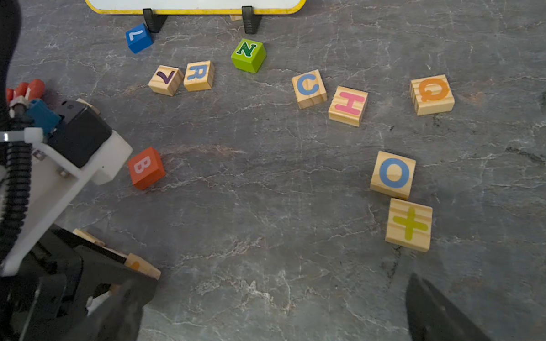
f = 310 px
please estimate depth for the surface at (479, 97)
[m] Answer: Looks like 0.275 m.
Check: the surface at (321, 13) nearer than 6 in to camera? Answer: No.
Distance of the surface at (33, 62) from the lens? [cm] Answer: I'd estimate 45.5 cm.
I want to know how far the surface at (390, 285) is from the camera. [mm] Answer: It's 240 mm away.
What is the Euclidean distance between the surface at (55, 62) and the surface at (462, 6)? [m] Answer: I get 0.548 m.
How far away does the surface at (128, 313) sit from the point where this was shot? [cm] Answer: Around 9.8 cm.
